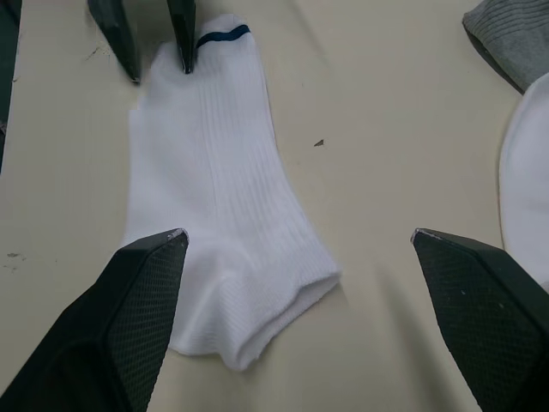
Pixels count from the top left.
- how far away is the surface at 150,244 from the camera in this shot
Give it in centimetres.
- 8 centimetres
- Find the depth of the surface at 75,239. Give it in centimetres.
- 15 centimetres
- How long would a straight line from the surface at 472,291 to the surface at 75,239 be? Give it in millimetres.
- 158 millimetres
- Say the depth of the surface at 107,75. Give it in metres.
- 0.20 metres
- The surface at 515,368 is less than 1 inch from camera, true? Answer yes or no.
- no
